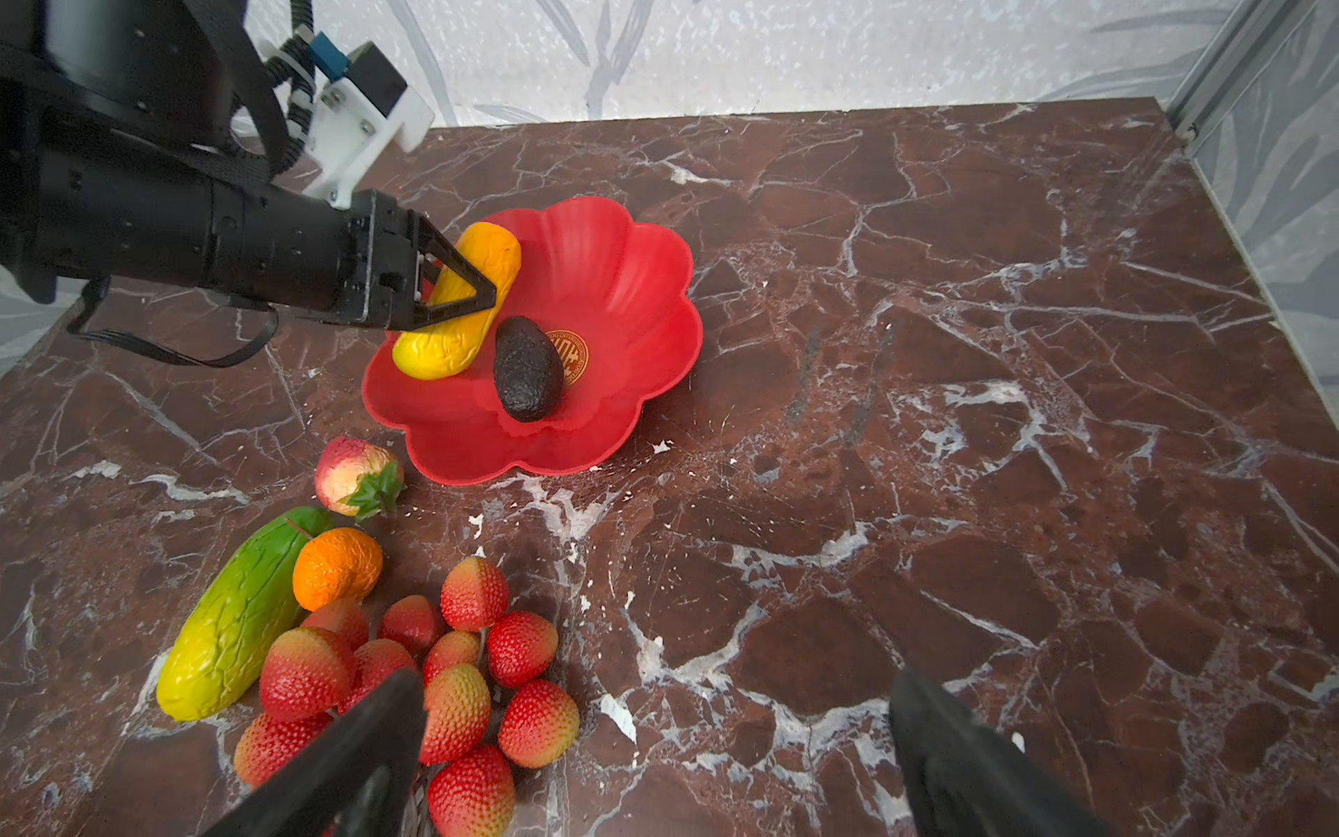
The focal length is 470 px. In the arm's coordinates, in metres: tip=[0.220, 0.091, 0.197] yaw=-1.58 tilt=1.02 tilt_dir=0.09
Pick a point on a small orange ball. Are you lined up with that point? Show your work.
Small orange ball: pixel (337, 570)
Where the gripper would land if lowered straight down: (704, 714)
Error right in the picture ≈ -0.214 m
Error up in the picture ≈ 0.071 m
Picture right, in the arm's axes = (cos(yaw), sin(yaw)) = (cos(-1.58), sin(-1.58)) = (-0.009, -1.000)
Picture up, in the arm's axes = (-sin(yaw), cos(yaw)) = (1.000, -0.009)
Move = error right × picture right + error up × picture up = -0.214 × (-0.009, -1.000) + 0.071 × (1.000, -0.009) = (0.073, 0.213) m
New position = tip + move = (0.220, 0.091) + (0.073, 0.213) = (0.293, 0.304) m
Distance to move = √(0.073² + 0.213²) = 0.225 m
Lined up (within 0.02 m)? 0.225 ≥ 0.02, so no
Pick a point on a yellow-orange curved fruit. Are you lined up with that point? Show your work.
Yellow-orange curved fruit: pixel (434, 353)
Where the gripper would land if lowered straight down: (704, 714)
Error right in the picture ≈ -0.172 m
Error up in the picture ≈ 0.205 m
Picture right, in the arm's axes = (cos(yaw), sin(yaw)) = (cos(-1.58), sin(-1.58)) = (-0.009, -1.000)
Picture up, in the arm's axes = (-sin(yaw), cos(yaw)) = (1.000, -0.009)
Move = error right × picture right + error up × picture up = -0.172 × (-0.009, -1.000) + 0.205 × (1.000, -0.009) = (0.207, 0.170) m
New position = tip + move = (0.220, 0.091) + (0.207, 0.170) = (0.427, 0.261) m
Distance to move = √(0.207² + 0.170²) = 0.268 m
Lined up (within 0.02 m)? 0.268 ≥ 0.02, so no
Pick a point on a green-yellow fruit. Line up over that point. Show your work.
Green-yellow fruit: pixel (248, 608)
Where the gripper would land if lowered straight down: (704, 714)
Error right in the picture ≈ -0.268 m
Error up in the picture ≈ 0.053 m
Picture right, in the arm's axes = (cos(yaw), sin(yaw)) = (cos(-1.58), sin(-1.58)) = (-0.009, -1.000)
Picture up, in the arm's axes = (-sin(yaw), cos(yaw)) = (1.000, -0.009)
Move = error right × picture right + error up × picture up = -0.268 × (-0.009, -1.000) + 0.053 × (1.000, -0.009) = (0.055, 0.268) m
New position = tip + move = (0.220, 0.091) + (0.055, 0.268) = (0.275, 0.359) m
Distance to move = √(0.055² + 0.268²) = 0.274 m
Lined up before moving (within 0.02 m)? 0.274 ≥ 0.02, so no
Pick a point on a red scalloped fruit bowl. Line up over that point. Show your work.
Red scalloped fruit bowl: pixel (607, 271)
Where the gripper would land if lowered straight down: (704, 714)
Error right in the picture ≈ -0.064 m
Error up in the picture ≈ 0.309 m
Picture right, in the arm's axes = (cos(yaw), sin(yaw)) = (cos(-1.58), sin(-1.58)) = (-0.009, -1.000)
Picture up, in the arm's axes = (-sin(yaw), cos(yaw)) = (1.000, -0.009)
Move = error right × picture right + error up × picture up = -0.064 × (-0.009, -1.000) + 0.309 × (1.000, -0.009) = (0.310, 0.061) m
New position = tip + move = (0.220, 0.091) + (0.310, 0.061) = (0.530, 0.152) m
Distance to move = √(0.310² + 0.061²) = 0.316 m
Lined up before moving (within 0.02 m)? 0.316 ≥ 0.02, so no
